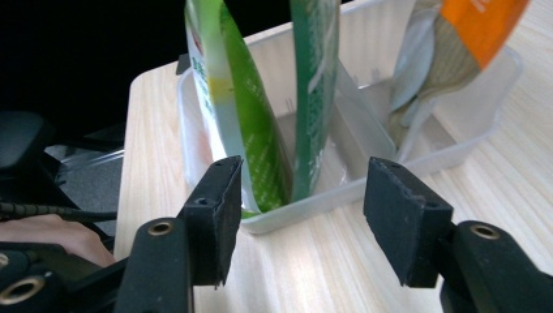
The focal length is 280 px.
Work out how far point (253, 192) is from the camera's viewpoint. Approx. 0.198 metres
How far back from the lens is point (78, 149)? Approx. 1.282 metres
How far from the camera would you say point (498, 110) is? Approx. 0.209 metres
